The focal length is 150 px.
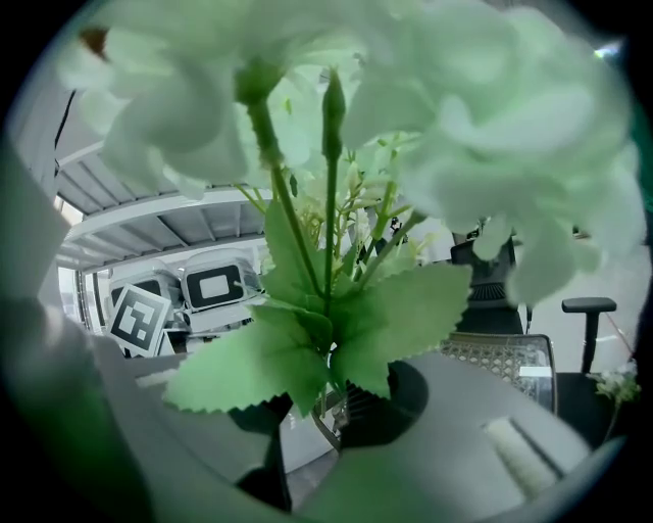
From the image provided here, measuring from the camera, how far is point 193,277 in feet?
1.731

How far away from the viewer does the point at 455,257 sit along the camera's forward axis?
1.021 meters

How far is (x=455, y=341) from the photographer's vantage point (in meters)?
0.490

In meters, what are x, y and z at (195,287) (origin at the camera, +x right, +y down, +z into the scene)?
(-0.549, 0.129, 0.525)

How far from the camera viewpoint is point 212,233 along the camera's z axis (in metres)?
0.830

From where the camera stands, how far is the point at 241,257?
0.632 m

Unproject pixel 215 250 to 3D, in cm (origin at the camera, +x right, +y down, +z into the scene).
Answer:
(-48.8, -2.5, 59.4)

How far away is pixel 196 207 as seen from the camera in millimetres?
477

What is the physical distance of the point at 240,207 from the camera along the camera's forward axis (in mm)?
647

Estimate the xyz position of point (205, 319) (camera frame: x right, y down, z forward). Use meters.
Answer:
(-0.475, 0.245, 0.489)

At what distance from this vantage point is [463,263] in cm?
95.7

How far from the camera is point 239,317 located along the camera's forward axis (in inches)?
20.49
